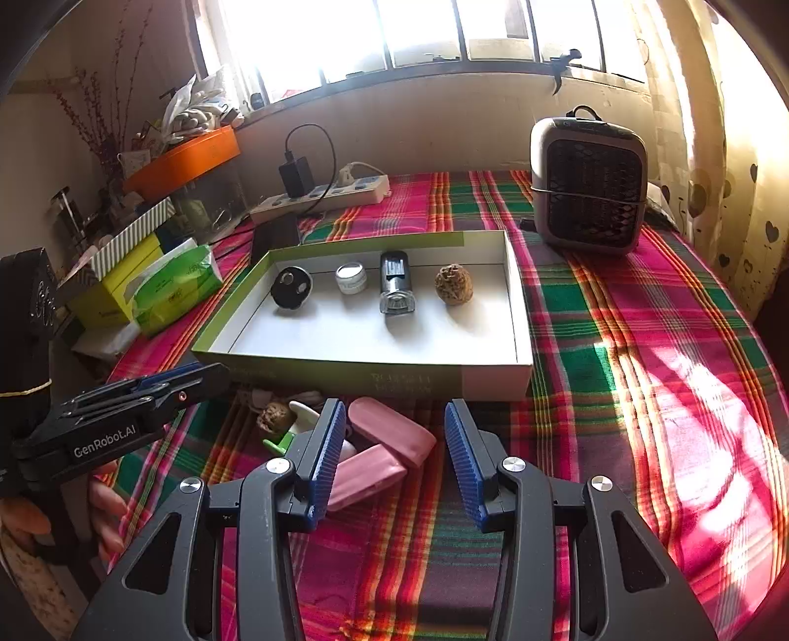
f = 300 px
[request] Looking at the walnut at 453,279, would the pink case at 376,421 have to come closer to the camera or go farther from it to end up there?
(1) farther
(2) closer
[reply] 1
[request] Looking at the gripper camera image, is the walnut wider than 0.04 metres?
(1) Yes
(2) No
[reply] 2
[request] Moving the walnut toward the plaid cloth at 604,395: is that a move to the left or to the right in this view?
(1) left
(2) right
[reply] 2
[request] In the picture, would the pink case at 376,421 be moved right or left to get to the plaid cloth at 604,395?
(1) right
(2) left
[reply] 1
